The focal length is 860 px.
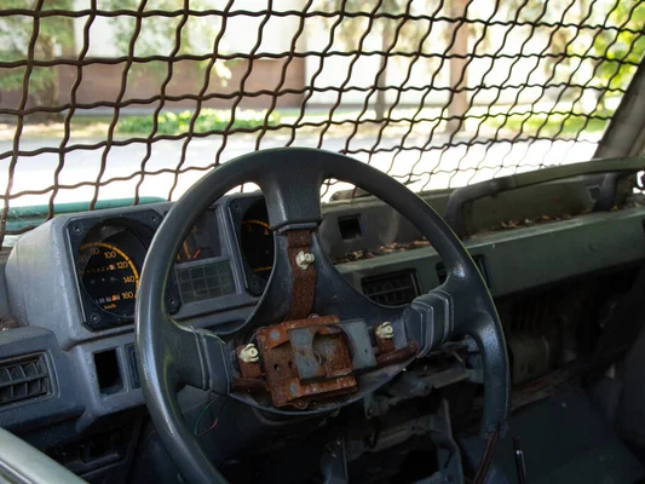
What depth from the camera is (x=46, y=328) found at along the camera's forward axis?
1.99 m

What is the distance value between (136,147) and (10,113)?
458 mm

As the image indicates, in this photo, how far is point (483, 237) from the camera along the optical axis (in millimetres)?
2947

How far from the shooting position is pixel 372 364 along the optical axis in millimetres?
1787

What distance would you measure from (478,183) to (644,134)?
1.16 m

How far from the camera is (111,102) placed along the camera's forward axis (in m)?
2.36

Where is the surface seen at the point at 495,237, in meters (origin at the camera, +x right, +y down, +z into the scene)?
(0.59, -0.01, 2.92)

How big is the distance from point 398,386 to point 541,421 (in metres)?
1.16

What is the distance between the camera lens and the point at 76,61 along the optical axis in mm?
2204

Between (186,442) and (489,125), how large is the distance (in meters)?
2.46

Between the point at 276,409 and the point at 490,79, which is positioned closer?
the point at 276,409

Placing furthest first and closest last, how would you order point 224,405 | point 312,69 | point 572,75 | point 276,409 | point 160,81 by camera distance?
point 572,75
point 312,69
point 160,81
point 224,405
point 276,409

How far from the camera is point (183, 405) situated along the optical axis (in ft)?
6.50

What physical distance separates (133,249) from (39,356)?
357mm

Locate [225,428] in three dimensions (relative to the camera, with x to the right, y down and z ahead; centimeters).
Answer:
(-23, 45, 207)

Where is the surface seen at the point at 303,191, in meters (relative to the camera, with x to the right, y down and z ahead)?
(-0.04, -0.10, 1.76)

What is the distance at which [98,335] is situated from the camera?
1.94 meters

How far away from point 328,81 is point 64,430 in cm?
165

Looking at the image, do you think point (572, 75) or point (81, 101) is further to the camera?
point (572, 75)

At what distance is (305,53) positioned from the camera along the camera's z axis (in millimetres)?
2672

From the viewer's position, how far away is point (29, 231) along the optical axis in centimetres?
214

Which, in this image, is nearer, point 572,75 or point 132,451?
point 132,451

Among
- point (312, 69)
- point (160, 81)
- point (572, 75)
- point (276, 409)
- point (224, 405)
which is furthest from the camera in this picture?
point (572, 75)
